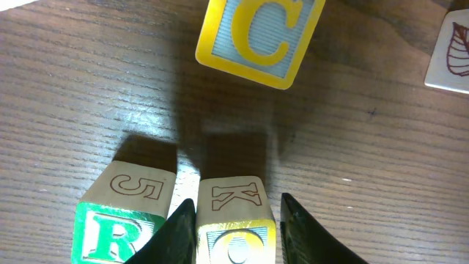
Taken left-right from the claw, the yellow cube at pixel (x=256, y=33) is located 0.007 meters right.
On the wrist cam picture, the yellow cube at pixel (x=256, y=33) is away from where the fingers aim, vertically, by 0.068 meters up.
